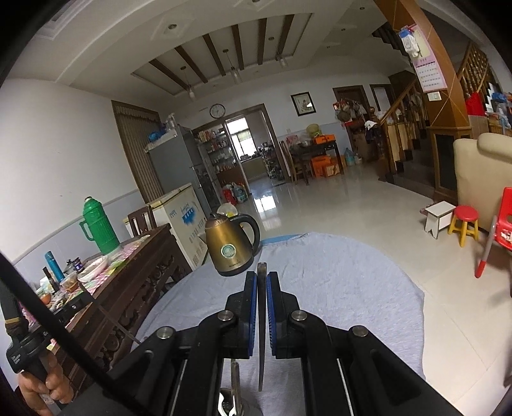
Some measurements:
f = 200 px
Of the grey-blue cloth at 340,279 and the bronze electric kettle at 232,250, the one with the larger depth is the bronze electric kettle.
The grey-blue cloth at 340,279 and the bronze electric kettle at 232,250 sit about 377mm from each other.
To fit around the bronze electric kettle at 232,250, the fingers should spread 205mm.
